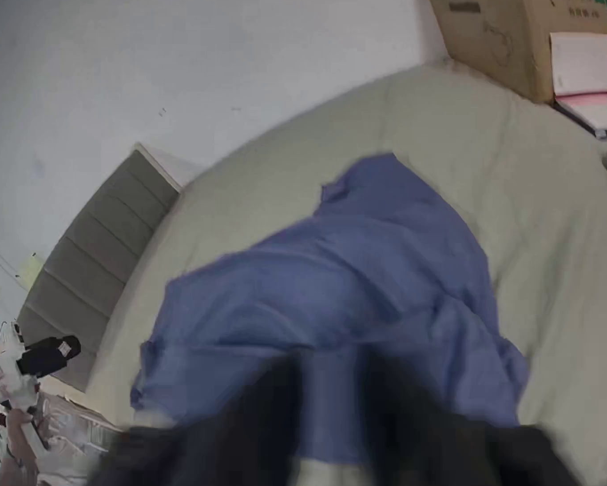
**Question:** What distance separates pixel (142, 250) from the camera? A rough figure will do. Use a full sentence.
**Answer:** The camera sees pixel (142, 250) at a depth of 104 centimetres.

**Question:** What distance separates pixel (350, 275) from the camera? A rough figure will do. Use a full sentence.
**Answer:** The camera sees pixel (350, 275) at a depth of 31 centimetres.

**Question:** What distance separates pixel (323, 128) from the camera? A rough figure will do. Use a full sentence.
**Answer:** The camera sees pixel (323, 128) at a depth of 73 centimetres.

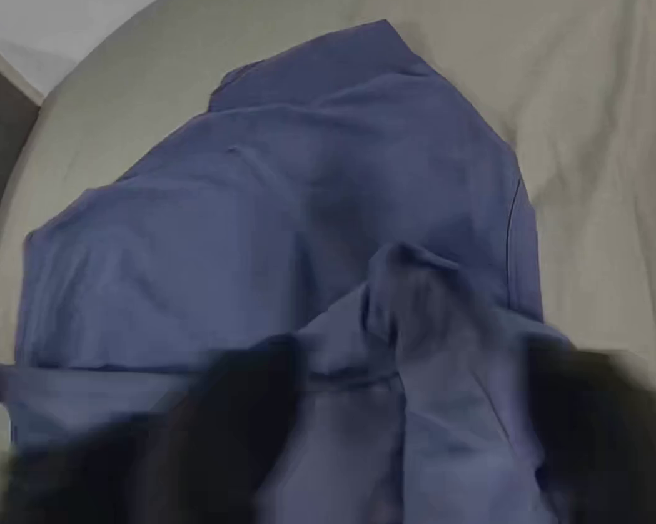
**Question:** What distance separates pixel (339, 88) from the camera? A rough figure will do. Use a full sentence.
**Answer:** The camera sees pixel (339, 88) at a depth of 26 centimetres.

**Question:** What distance separates pixel (323, 59) from the camera? A rough figure will do. Use a full sentence.
**Answer:** The camera sees pixel (323, 59) at a depth of 27 centimetres.

**Question:** What distance separates pixel (366, 233) from the camera? A rough figure will do. Use a full sentence.
**Answer:** The camera sees pixel (366, 233) at a depth of 22 centimetres.

